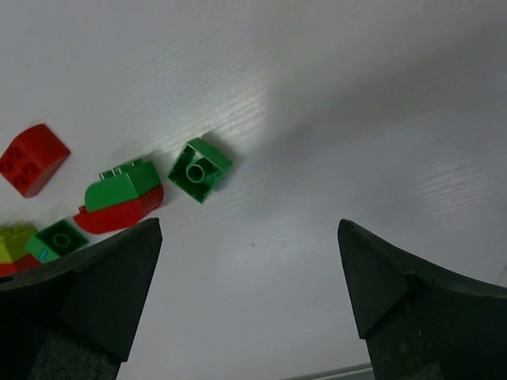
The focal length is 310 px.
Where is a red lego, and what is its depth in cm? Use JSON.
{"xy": [36, 153], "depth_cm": 23.8}
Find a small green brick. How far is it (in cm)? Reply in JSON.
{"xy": [132, 178], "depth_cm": 21.2}
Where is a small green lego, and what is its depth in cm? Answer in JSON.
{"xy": [200, 168], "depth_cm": 21.8}
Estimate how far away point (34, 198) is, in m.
0.274
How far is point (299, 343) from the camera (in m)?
0.266
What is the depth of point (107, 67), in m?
0.220
